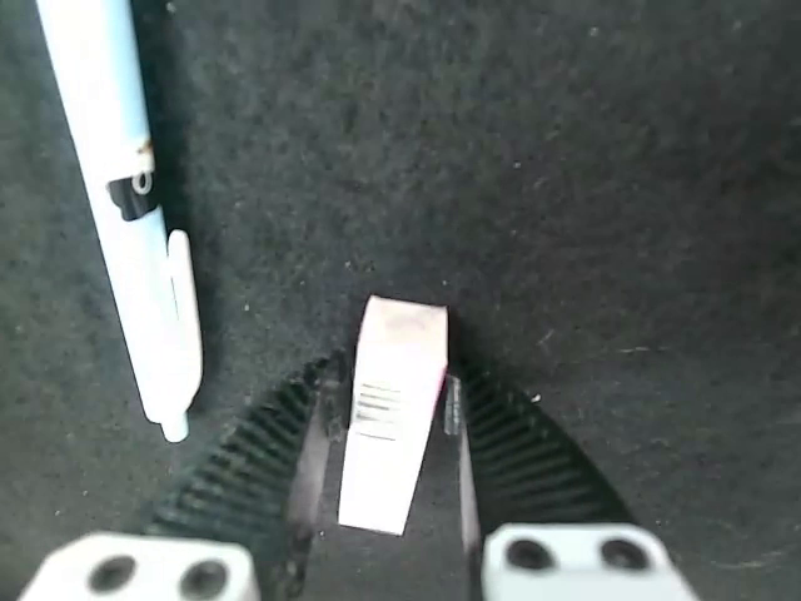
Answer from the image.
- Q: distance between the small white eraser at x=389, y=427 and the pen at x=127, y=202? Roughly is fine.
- The estimated distance from the pen to the small white eraser is 0.07 metres.
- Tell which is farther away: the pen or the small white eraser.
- Of the pen and the small white eraser, the more distant from the viewpoint is the small white eraser.
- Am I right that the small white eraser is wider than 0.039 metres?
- no
